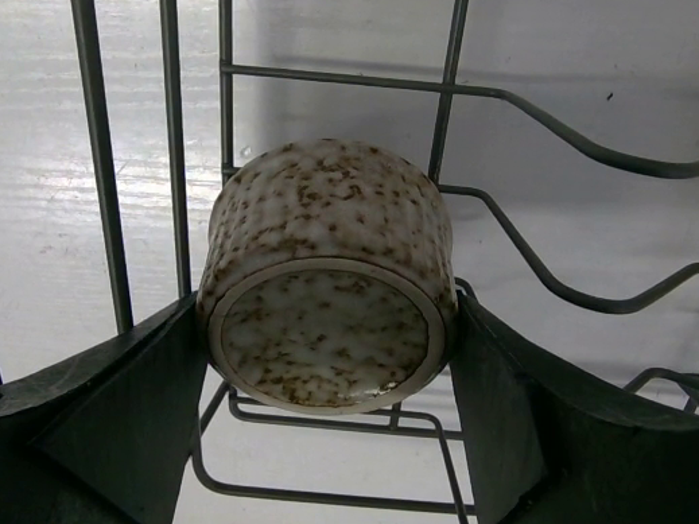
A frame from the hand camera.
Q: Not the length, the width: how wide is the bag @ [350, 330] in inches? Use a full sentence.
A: I don't see any bag in this image.
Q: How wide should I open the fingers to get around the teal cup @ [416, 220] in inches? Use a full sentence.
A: I can't find the teal cup in this picture.
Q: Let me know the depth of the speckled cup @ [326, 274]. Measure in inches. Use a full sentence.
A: From where the picture was taken, the speckled cup @ [326, 274] is about 4.5 inches away.
